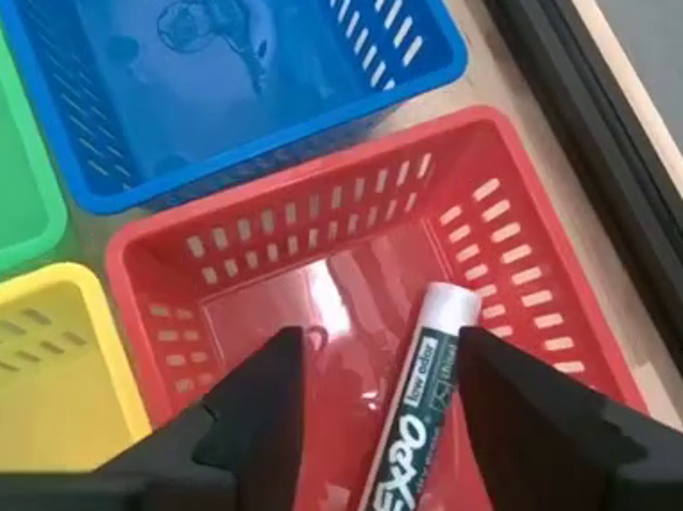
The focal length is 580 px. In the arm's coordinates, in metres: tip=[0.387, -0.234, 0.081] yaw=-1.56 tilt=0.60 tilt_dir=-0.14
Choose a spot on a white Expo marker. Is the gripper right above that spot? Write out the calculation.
White Expo marker: pixel (404, 440)
Where the gripper would land: (328, 361)
Gap right in the picture ~ 0.022 m
Gap up in the picture ~ -0.024 m
Picture right, in the arm's axes = (cos(yaw), sin(yaw)) = (cos(-1.56), sin(-1.56)) = (0.011, -1.000)
Picture up, in the arm's axes = (-sin(yaw), cos(yaw)) = (1.000, 0.011)
Move = gap right * picture right + gap up * picture up = 0.022 * (0.011, -1.000) + (-0.024) * (1.000, 0.011) = (-0.024, -0.022) m
Target = tip + move = (0.387, -0.234) + (-0.024, -0.022) = (0.363, -0.256) m
Distance to move = sqrt((-0.024)**2 + (-0.022)**2) = 0.033 m
Lined up (within 0.02 m)? 0.033 >= 0.02, so no
